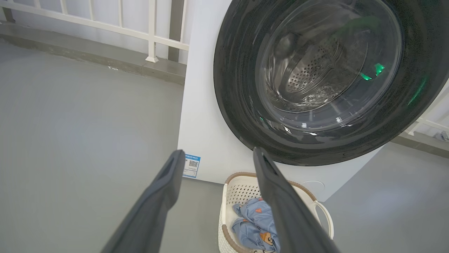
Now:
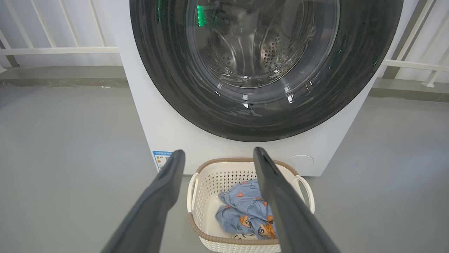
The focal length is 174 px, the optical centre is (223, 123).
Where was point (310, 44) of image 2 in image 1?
[359, 88]
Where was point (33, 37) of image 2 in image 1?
out of view
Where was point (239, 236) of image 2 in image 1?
[258, 251]
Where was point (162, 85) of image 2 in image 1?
[224, 95]
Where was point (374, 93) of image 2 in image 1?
hidden
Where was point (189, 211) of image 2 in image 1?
[223, 223]
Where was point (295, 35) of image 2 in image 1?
[348, 77]
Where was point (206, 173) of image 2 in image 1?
[231, 184]
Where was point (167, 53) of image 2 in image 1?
[240, 67]
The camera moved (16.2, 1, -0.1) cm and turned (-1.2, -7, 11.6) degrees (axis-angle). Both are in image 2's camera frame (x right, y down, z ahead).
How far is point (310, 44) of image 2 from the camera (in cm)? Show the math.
In image 1: (359, 88)
Lens distortion: small
With the camera's turn undone = (359, 88) rotated by (1.2, 7, -11.6) degrees = (386, 48)
Disparity in x = 386 − 310 = 76 px
Pixels from centre = 386 − 223 = 163 px
Depth = (focal length × move right − pixels from centre × move ahead) / disparity = (174 × 16.2 − 163 × (-0.1)) / 76 = (2818.8 − (-16.3)) / 76 = 2835.1 / 76 = 37.3 cm
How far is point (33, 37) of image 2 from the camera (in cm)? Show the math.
In image 1: out of view, so can't triangulate
Depth ≈ 98.5 cm
